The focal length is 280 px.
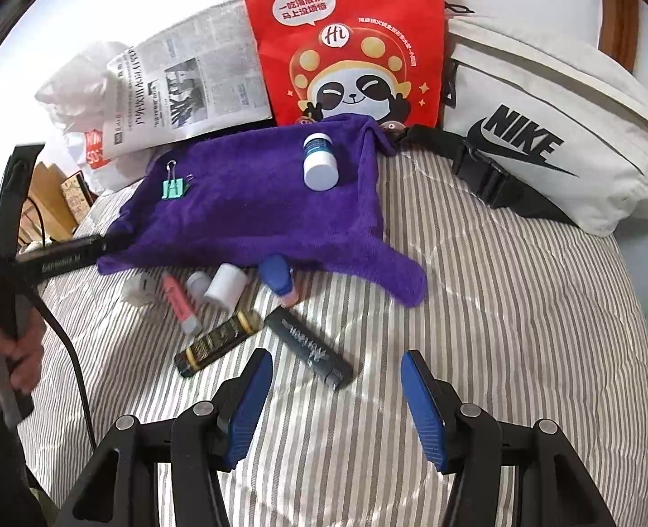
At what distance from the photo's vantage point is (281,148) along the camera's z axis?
0.355 metres

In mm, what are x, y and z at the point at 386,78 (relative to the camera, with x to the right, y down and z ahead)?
(72, -228, 281)

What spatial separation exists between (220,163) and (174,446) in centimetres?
39.0

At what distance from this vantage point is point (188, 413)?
6.7 centimetres

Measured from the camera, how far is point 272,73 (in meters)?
0.302

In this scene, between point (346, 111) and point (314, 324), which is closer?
point (314, 324)

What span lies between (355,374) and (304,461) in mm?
72

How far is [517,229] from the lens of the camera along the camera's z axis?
0.238 m

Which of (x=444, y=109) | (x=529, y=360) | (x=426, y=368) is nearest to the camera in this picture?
(x=426, y=368)

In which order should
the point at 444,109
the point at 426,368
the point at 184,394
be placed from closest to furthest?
the point at 426,368
the point at 184,394
the point at 444,109

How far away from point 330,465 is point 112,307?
0.961 ft

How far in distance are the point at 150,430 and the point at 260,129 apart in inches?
14.82

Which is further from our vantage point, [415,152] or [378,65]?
[415,152]

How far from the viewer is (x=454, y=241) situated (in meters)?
0.239

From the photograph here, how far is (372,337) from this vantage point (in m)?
0.198

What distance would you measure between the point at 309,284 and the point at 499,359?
0.542ft

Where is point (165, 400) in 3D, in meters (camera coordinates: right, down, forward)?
(-0.137, 0.113, 0.188)

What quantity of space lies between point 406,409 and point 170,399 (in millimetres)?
189

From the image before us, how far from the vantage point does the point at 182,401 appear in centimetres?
18.7

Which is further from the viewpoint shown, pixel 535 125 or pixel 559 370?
pixel 535 125

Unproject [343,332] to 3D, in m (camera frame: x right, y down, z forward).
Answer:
(0.014, 0.052, 0.204)

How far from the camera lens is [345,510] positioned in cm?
12.6

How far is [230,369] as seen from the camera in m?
0.199
